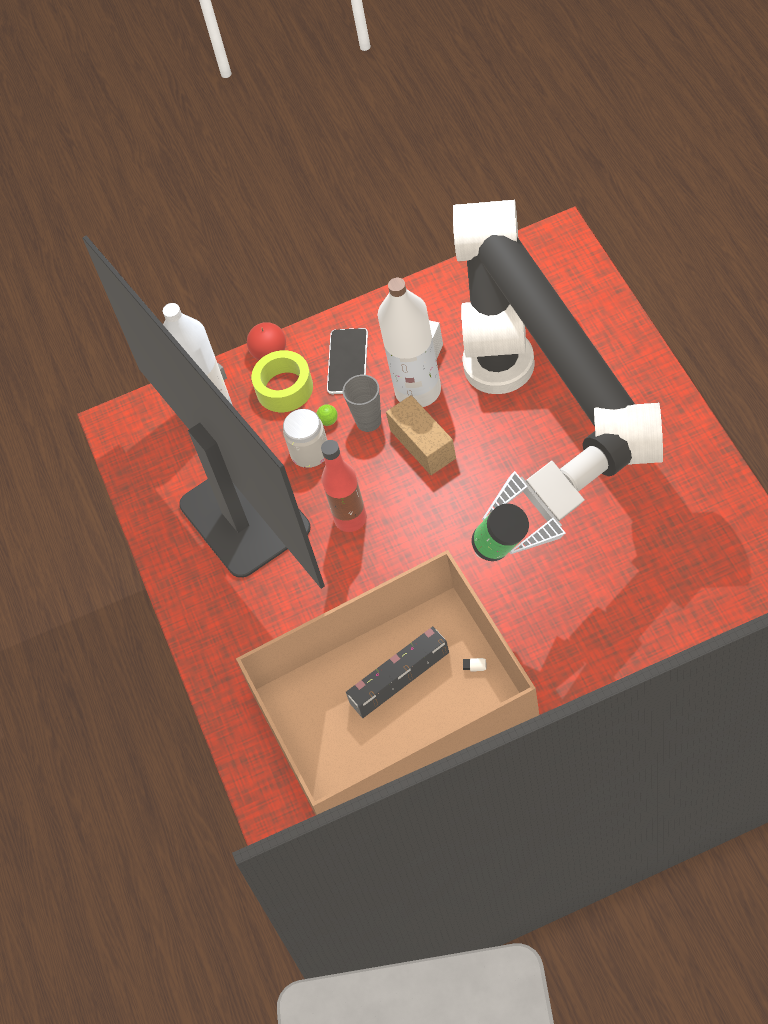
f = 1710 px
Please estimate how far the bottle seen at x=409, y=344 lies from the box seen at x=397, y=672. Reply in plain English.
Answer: Roughly 0.59 m.
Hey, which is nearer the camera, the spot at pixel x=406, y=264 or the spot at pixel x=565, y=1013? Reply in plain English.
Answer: The spot at pixel x=565, y=1013 is the nearer one.
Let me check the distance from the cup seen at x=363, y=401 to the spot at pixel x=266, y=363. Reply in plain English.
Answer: Close to 0.21 m.
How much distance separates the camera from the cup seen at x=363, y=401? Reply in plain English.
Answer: Around 3.19 m.
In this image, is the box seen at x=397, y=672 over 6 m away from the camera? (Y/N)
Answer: N
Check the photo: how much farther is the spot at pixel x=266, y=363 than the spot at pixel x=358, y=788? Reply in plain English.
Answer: It's 0.53 m deeper.
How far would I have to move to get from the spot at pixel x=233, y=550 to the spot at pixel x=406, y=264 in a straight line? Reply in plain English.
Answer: It's about 1.32 m.
